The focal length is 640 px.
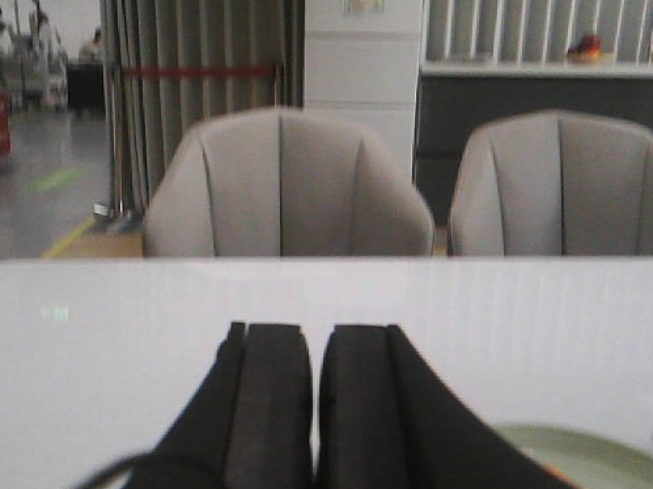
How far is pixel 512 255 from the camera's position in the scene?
1.18 meters

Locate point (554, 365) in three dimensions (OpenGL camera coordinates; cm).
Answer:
(21.0, -11.1, -60.5)

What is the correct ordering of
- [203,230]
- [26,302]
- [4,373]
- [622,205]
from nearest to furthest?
[4,373] < [26,302] < [203,230] < [622,205]

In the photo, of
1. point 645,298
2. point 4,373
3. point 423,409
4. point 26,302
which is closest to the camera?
point 423,409

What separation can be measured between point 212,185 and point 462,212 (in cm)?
43.3

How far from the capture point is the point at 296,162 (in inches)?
45.53

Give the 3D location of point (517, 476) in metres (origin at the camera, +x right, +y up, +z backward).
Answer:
(0.021, -0.025, -0.072)

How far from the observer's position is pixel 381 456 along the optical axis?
0.271ft

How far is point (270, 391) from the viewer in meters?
0.09

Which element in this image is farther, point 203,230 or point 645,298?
point 203,230

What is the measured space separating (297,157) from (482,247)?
365 millimetres

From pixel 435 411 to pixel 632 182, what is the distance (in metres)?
1.22

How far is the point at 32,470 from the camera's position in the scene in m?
0.45

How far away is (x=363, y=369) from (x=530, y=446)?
39.6cm

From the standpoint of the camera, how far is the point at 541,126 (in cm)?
122.3

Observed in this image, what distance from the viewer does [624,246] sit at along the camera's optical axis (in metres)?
1.18

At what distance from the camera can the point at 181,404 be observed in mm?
528

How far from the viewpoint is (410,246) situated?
108.5 cm

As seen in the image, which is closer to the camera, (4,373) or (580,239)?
(4,373)

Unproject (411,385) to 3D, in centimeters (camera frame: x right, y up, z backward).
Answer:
(1.2, -2.0, -9.1)

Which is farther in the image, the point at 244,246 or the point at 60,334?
the point at 244,246

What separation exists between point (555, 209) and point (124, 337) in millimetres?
860
